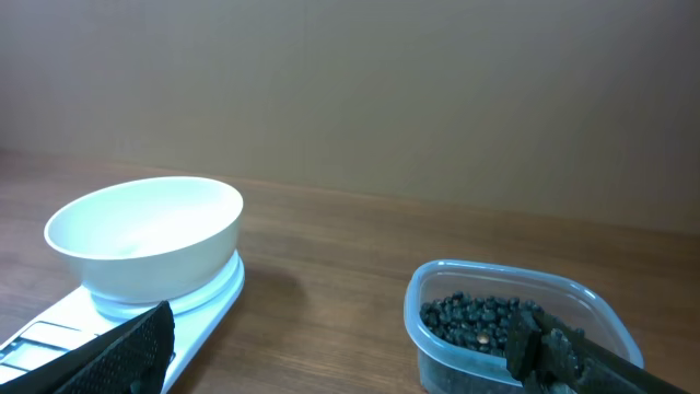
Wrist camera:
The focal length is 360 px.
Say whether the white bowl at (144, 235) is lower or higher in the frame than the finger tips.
Higher.
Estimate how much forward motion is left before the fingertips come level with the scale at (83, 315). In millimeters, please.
170 millimeters.
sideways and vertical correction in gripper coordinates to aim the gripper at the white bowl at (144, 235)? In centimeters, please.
22.7 centimeters to the left and 13.3 centimeters down.
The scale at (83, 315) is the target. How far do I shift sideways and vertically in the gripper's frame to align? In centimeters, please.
23.8 centimeters to the left and 15.8 centimeters down.
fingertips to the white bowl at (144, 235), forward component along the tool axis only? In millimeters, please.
267 millimeters.
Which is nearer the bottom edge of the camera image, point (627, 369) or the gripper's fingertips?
Point (627, 369).
